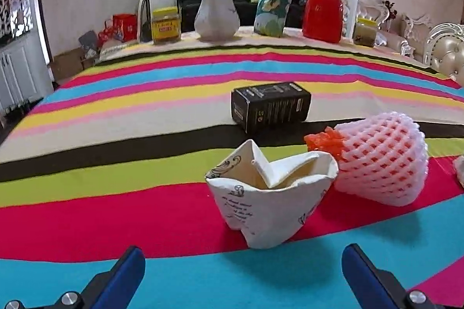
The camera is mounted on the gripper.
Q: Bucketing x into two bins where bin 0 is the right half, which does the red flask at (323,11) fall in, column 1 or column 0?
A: column 0
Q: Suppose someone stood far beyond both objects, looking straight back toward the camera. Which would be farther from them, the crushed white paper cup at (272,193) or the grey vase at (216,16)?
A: the crushed white paper cup
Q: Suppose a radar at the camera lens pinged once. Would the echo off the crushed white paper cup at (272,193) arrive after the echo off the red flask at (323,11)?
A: no
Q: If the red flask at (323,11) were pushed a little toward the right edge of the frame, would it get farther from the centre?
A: yes
